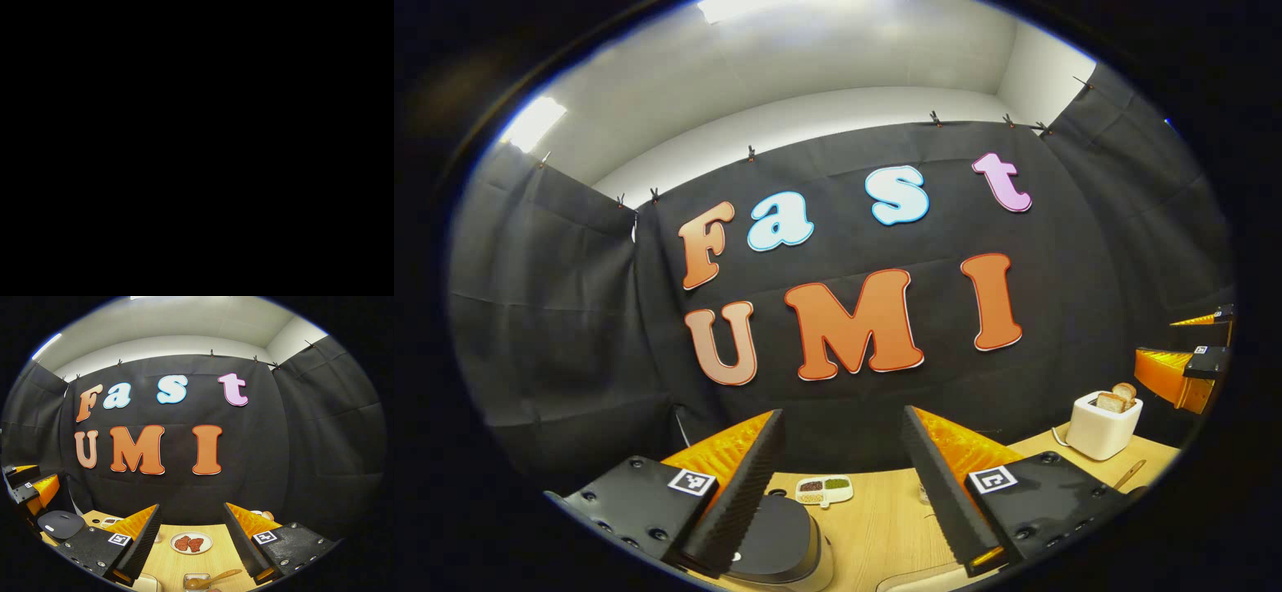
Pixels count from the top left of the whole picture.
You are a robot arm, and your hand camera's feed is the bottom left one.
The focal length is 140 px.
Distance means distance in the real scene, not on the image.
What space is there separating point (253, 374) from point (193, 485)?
1.042m

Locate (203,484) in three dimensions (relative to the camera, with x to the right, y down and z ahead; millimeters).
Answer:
(41, 267, 738)

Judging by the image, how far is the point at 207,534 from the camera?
1.804ft

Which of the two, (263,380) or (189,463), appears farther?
(263,380)

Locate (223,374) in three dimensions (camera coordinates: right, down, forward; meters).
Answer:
(0.204, -0.581, 0.837)

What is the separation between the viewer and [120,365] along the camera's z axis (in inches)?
29.67

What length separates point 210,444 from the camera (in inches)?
30.02

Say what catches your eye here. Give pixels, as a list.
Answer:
- clear holder [195, 579]
- wooden spoon [220, 576]

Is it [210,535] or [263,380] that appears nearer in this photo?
[210,535]

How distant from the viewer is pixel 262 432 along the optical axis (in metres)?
0.789

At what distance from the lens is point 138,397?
74.9 centimetres

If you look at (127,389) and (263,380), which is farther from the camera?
(263,380)

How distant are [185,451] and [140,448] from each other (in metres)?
0.272

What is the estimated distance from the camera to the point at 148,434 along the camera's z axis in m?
0.738

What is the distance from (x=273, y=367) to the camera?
0.928 meters

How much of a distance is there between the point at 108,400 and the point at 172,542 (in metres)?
1.053

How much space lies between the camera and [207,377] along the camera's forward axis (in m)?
0.814

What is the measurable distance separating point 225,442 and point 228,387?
429 millimetres
